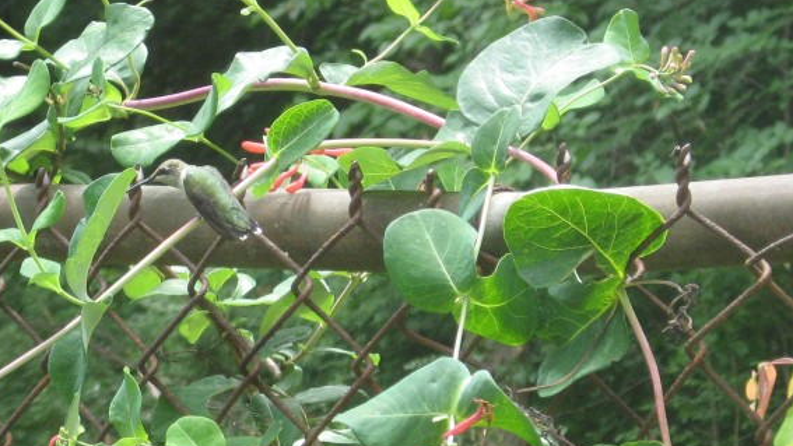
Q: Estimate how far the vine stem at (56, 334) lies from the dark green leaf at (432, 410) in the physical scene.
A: Roughly 26.3 centimeters in a straight line.
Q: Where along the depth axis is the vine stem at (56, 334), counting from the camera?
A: About 121.1 centimeters.
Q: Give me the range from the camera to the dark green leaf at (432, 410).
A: Roughly 103.6 centimeters from the viewpoint.
